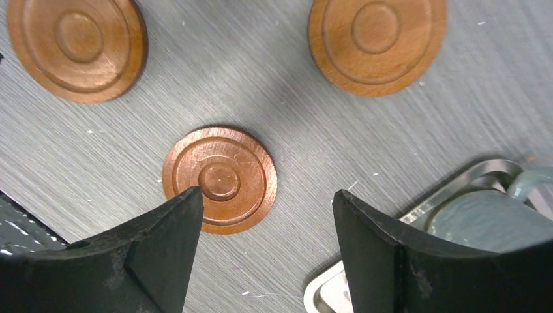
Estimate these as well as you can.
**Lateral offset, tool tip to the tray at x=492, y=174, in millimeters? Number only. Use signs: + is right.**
+215

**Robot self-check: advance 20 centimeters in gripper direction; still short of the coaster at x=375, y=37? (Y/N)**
N.

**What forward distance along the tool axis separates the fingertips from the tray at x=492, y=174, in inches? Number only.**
3.1

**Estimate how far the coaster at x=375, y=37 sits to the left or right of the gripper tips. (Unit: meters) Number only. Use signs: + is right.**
+0.088

